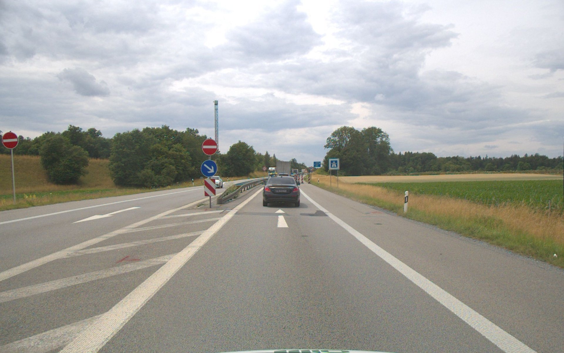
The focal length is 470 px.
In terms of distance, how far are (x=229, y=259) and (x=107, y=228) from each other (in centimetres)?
584

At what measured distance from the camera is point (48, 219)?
15.4 metres

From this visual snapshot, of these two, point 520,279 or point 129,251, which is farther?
point 129,251

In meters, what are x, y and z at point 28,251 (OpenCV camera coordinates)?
(-4.96, 1.43, 9.09)

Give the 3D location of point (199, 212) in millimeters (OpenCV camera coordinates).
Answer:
(-3473, 1484, 18966)

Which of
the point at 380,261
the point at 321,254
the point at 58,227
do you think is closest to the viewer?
the point at 380,261

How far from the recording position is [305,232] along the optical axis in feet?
42.6

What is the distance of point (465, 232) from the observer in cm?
1335

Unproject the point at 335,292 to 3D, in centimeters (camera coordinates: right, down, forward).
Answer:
(64, 150, 626)

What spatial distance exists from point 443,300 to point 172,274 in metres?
3.95

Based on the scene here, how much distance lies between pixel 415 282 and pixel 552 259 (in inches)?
149

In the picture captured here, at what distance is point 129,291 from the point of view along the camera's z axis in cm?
618

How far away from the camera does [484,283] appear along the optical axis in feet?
22.9

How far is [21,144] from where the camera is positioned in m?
22.4

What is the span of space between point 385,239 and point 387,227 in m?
3.02

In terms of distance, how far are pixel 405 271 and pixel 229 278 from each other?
9.49 ft

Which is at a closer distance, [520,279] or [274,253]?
[520,279]

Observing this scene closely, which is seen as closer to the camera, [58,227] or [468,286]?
[468,286]

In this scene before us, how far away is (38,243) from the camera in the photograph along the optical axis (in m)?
10.2

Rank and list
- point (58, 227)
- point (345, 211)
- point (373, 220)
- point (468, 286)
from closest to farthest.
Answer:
point (468, 286) < point (58, 227) < point (373, 220) < point (345, 211)

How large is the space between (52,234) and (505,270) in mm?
10103

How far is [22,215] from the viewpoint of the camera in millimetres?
17059

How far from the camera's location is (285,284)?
672 centimetres
